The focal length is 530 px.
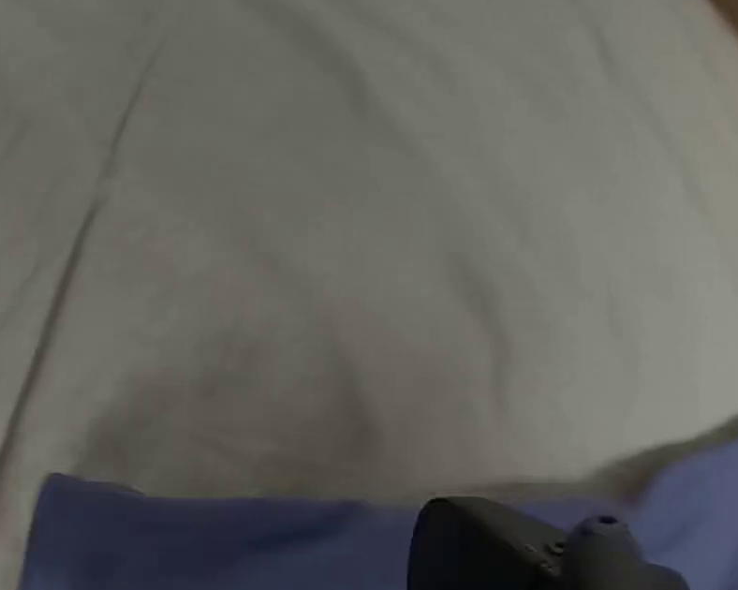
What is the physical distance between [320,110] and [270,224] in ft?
0.207

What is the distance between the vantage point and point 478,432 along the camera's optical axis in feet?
0.590

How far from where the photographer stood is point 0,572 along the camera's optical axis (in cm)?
10.3

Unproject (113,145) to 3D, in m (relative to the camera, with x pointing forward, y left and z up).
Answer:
(0.166, 0.088, 0.054)

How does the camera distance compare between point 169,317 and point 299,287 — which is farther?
point 299,287

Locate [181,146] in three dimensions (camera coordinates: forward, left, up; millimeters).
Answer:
(178, 66, 54)

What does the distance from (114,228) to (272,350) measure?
64 mm

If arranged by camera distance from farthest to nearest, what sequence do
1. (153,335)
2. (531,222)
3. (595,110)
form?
(595,110)
(531,222)
(153,335)

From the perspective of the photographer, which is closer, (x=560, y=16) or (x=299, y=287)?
(x=299, y=287)

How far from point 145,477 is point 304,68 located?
178mm

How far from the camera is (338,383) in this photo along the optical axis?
0.544 feet

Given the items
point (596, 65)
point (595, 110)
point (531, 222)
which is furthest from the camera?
point (596, 65)

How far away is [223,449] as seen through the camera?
0.142 m

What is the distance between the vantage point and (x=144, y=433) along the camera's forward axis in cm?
13.5

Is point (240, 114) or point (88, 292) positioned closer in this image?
point (88, 292)

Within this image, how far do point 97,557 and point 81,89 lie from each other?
0.166m

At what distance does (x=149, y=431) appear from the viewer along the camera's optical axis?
0.135 meters

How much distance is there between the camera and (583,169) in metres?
0.271

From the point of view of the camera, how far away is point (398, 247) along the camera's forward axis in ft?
0.646

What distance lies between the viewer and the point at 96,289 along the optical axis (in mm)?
144

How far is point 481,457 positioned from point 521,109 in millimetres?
181

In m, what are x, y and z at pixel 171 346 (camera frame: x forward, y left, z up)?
(0.148, 0.057, -0.016)

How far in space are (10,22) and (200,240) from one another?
14.0 cm
